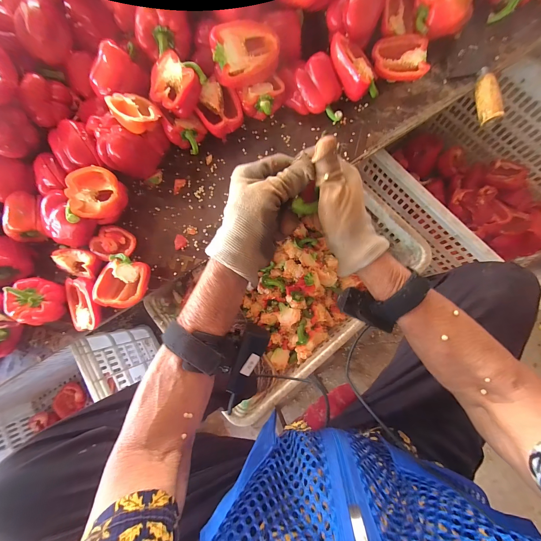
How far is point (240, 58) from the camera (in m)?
0.416
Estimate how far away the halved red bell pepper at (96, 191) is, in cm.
44.5
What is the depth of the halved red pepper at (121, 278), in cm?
45.7
